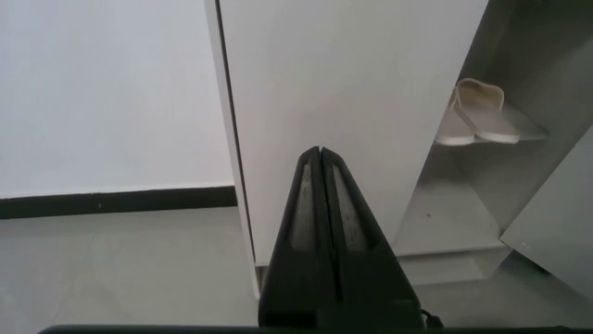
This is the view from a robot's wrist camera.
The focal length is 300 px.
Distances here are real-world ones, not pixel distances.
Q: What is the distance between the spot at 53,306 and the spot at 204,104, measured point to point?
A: About 503 mm
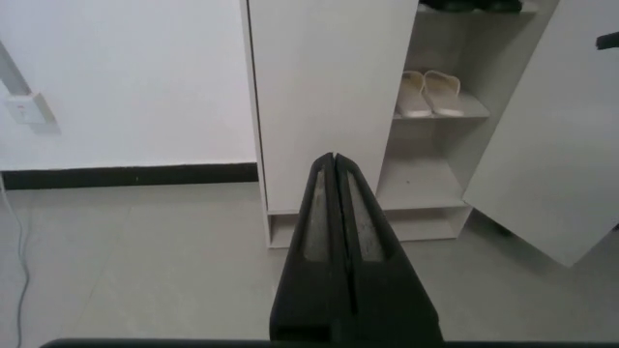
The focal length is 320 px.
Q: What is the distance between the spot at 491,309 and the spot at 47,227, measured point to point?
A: About 1130 mm
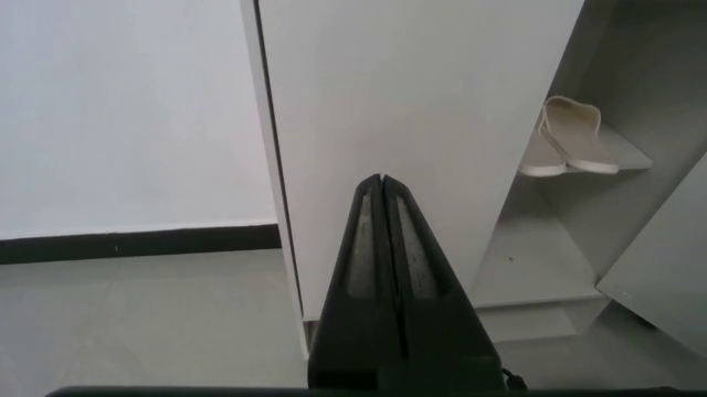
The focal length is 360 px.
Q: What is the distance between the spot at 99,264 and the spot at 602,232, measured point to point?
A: About 928 mm
